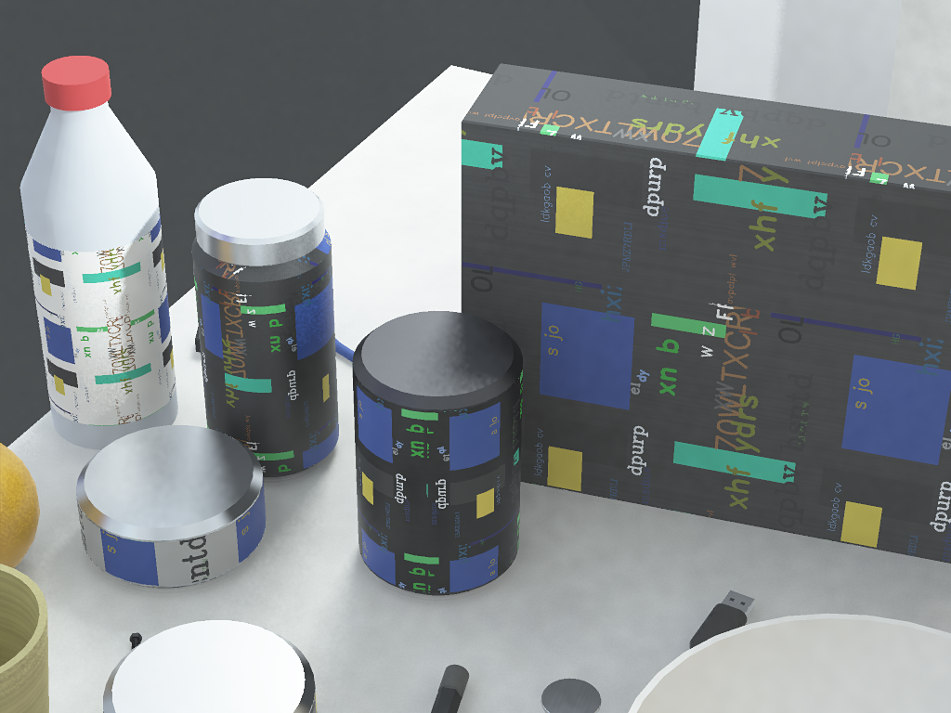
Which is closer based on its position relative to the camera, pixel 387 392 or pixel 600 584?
pixel 387 392

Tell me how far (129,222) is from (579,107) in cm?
21.6

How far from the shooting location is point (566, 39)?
9.546 ft

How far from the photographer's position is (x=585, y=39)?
114.57 inches

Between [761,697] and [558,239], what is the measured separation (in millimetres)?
220

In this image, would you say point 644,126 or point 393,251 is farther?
point 393,251

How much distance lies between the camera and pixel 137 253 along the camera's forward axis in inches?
37.27

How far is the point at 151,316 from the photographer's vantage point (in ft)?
3.19

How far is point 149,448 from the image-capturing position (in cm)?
94.1

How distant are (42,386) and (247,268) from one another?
1330mm

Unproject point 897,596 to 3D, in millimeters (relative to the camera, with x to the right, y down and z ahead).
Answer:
(190, 108, 911)

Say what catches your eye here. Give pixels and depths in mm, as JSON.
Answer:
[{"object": "can", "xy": [437, 451], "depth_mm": 859}, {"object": "jar", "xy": [267, 321], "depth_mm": 923}]

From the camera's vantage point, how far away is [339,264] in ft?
3.75

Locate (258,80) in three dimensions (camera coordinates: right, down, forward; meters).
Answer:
(-0.300, -0.382, 2.797)

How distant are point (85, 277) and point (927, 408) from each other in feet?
1.27

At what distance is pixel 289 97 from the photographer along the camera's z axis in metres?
2.75

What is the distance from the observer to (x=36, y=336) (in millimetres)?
2269

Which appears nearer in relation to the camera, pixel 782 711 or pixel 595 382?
pixel 782 711
